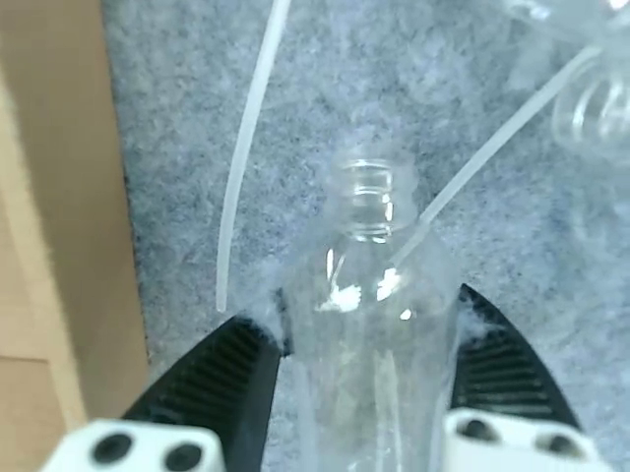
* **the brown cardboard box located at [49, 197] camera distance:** 81mm.
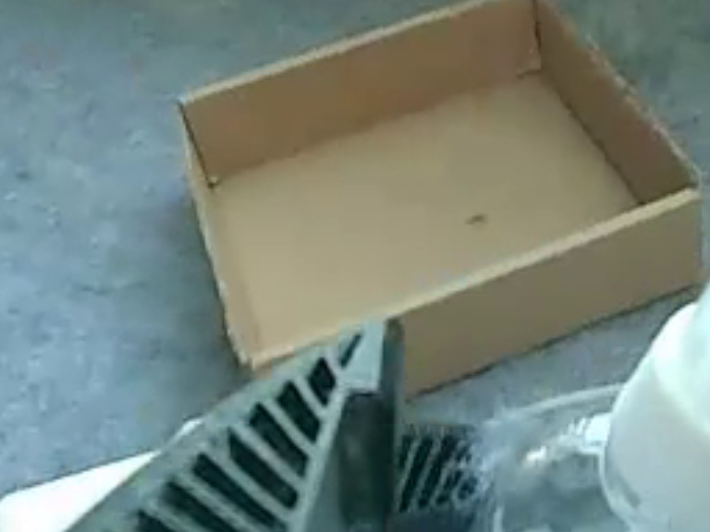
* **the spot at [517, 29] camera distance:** 509mm.
